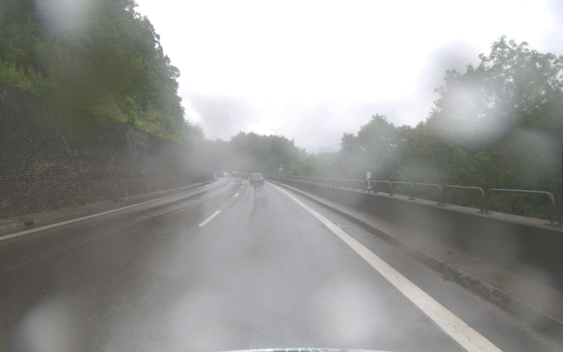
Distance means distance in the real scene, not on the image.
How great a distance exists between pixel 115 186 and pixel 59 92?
5428 millimetres

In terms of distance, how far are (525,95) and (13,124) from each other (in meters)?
28.3

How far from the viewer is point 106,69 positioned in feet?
184

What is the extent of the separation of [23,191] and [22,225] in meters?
2.42

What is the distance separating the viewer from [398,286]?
6597 millimetres

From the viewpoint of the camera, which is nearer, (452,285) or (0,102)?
(452,285)

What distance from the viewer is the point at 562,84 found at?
2660cm

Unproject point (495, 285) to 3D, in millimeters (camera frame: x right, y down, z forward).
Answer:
(2615, 1331, 5898)

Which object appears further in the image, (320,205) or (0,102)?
(320,205)

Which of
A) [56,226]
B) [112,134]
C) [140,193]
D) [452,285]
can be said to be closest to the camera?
[452,285]

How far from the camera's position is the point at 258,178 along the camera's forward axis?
6090 centimetres

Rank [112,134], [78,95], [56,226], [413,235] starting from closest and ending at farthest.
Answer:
[413,235]
[56,226]
[78,95]
[112,134]

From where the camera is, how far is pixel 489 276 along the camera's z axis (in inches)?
250

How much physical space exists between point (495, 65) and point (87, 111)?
992 inches

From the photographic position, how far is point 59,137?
60.1ft

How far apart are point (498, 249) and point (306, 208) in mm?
14719

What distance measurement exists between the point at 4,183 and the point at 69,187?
4446 millimetres

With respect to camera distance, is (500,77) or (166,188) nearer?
(500,77)

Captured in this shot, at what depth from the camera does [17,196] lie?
14210mm

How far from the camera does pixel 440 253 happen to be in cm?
826

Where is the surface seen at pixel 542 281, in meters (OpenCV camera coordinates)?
(3.24, 1.31, 5.99)

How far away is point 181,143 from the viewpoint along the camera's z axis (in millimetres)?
51604

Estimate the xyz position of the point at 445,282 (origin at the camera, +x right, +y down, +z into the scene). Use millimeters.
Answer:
(2305, 1500, 6837)
